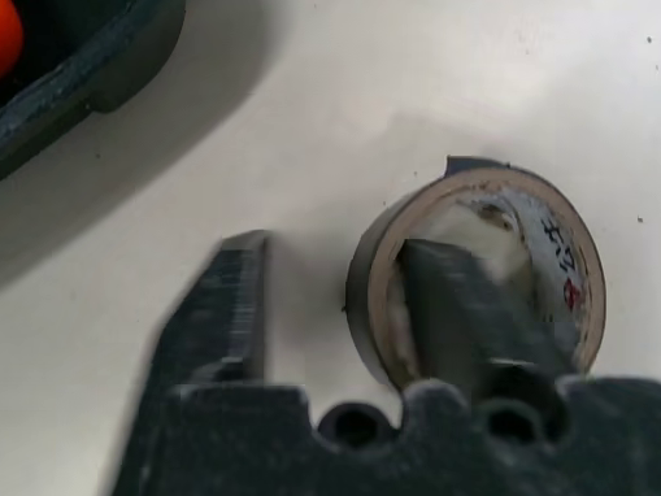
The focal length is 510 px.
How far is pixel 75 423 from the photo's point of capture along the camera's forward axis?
0.09 m

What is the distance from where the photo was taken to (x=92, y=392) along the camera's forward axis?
0.09 metres

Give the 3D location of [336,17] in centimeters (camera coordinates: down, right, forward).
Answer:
(-5.0, 0.1, 11.0)

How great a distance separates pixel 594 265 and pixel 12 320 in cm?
11.4

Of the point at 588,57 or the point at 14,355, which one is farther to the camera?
the point at 588,57

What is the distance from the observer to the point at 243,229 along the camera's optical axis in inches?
4.07

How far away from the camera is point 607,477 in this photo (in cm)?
5.4

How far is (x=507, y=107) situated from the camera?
11.7 cm

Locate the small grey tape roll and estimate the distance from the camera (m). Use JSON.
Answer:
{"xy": [549, 234], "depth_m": 0.114}

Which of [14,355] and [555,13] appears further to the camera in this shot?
[555,13]

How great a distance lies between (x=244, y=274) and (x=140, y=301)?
2.2 centimetres

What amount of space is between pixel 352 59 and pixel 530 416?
3.12 inches

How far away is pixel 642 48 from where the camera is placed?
12.7cm

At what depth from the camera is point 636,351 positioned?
114 mm

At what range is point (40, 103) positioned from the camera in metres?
0.07

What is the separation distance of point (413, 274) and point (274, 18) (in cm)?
6.2

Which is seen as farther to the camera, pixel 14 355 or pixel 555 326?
pixel 555 326

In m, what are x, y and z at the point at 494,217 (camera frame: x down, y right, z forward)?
(-0.007, 0.038, 0.123)
